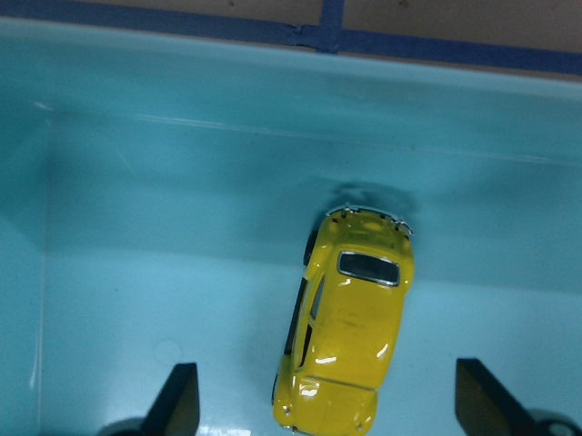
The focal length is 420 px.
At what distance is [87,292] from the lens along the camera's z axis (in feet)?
0.676

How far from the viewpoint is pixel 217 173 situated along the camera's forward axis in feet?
0.657

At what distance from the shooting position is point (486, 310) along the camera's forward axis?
20.9 centimetres

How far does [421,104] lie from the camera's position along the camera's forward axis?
0.404 feet

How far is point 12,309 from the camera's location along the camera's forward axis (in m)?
0.187

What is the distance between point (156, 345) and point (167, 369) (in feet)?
0.044

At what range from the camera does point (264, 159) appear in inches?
7.86

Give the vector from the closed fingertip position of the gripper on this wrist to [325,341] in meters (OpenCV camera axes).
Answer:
(0.001, -0.007, 0.014)

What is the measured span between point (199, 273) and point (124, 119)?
0.081m

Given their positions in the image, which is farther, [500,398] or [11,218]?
[11,218]

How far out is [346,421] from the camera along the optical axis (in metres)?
0.184

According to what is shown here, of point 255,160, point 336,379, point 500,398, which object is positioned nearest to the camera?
point 500,398

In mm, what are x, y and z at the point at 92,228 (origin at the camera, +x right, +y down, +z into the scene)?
(-96, 5, 202)

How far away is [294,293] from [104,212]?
9.9 cm

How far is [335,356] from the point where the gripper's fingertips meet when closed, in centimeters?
1.6

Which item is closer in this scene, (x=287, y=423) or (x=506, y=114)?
(x=506, y=114)

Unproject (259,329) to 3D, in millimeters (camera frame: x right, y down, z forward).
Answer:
(-16, 55, 209)

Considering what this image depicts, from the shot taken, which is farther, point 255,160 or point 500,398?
point 255,160

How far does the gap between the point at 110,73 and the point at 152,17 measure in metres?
0.084

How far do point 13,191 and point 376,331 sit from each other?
0.164 m

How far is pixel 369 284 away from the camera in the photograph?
0.172m

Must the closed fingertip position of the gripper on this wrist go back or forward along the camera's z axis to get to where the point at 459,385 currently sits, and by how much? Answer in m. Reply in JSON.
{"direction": "back", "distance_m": 0.019}

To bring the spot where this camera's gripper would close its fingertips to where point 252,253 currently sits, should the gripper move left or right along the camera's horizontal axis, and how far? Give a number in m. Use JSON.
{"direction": "left", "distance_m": 0.031}

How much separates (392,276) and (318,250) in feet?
0.106

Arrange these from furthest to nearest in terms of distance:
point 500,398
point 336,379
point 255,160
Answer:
point 255,160, point 336,379, point 500,398

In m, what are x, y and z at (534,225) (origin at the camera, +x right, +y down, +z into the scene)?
(0.117, 0.004, 0.204)

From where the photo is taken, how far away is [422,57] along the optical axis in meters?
0.197
